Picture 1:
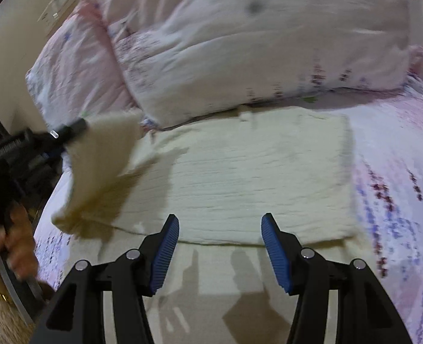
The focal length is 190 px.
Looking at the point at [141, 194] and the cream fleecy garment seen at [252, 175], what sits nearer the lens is the cream fleecy garment seen at [252, 175].
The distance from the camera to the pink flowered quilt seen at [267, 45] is 18 centimeters.
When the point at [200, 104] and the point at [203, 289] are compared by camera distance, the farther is the point at [200, 104].
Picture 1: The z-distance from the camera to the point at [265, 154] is 22 centimeters.
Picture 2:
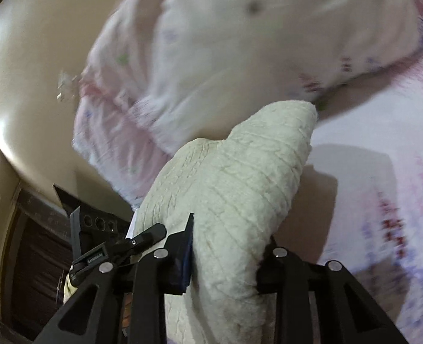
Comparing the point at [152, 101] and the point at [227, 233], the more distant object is the point at [152, 101].
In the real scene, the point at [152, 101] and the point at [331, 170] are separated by 27 centimeters, point to point.
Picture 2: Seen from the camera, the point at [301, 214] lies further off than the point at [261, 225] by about 9 centimeters.
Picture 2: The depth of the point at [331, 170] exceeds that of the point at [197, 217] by 6 centimeters.
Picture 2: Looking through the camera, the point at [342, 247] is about 12 centimeters away.
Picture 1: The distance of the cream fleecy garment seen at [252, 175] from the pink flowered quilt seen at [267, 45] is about 16 centimeters.
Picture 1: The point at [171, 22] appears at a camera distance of 20 centimeters.
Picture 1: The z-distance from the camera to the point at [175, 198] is 23 centimeters.
